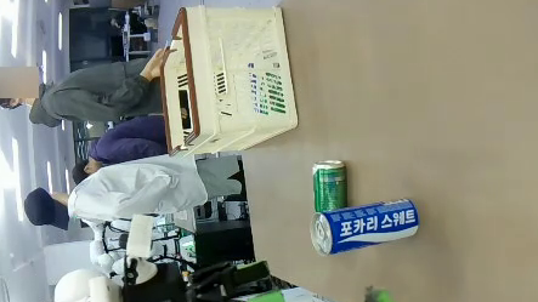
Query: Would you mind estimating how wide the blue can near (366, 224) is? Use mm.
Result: 48 mm
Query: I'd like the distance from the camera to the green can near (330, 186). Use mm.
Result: 669 mm
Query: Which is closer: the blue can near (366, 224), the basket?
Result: The blue can
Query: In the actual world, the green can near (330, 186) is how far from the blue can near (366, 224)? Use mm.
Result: 172 mm
